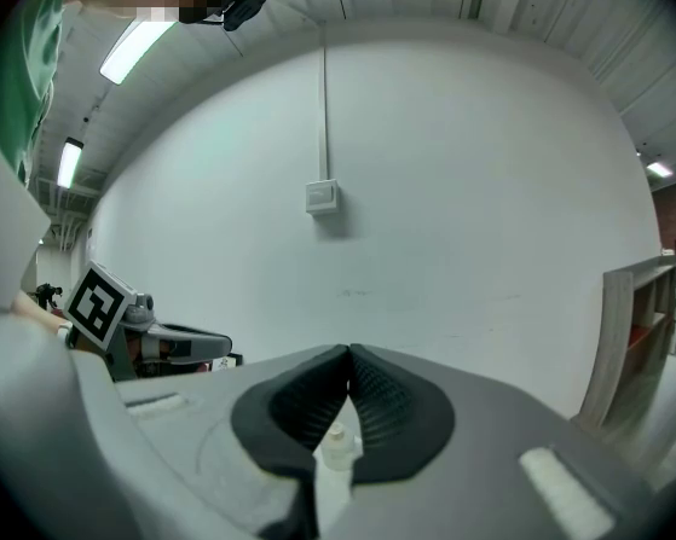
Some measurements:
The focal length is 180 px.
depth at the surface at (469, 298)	41.8 cm
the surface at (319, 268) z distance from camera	51.3 cm
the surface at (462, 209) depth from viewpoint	42.1 cm
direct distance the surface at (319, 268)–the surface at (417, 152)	45.1 cm
